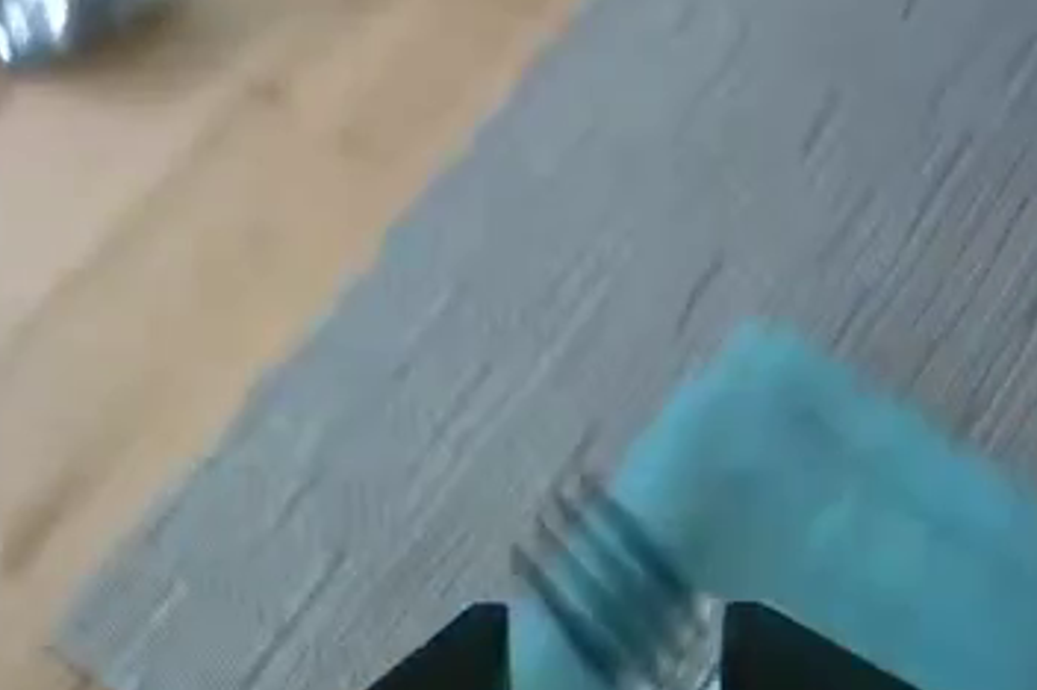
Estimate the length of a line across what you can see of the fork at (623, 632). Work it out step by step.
Real span ≈ 2.9 cm
Edges: (586, 670), (684, 572)
Apparent span = √((684 − 586)² + (670 − 572)²) = 139 px
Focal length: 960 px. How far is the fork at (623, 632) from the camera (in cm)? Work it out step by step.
Distance = focal length × real span ÷ apparent span = 960 × 2.9 ÷ 139 = 20.0 cm
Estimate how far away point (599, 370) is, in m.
0.223
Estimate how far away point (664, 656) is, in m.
0.195
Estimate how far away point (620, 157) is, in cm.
23.8
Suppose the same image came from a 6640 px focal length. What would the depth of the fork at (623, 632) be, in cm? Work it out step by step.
Distance = focal length × real span ÷ apparent span = 6640 × 2.9 ÷ 139 = 138.5 cm
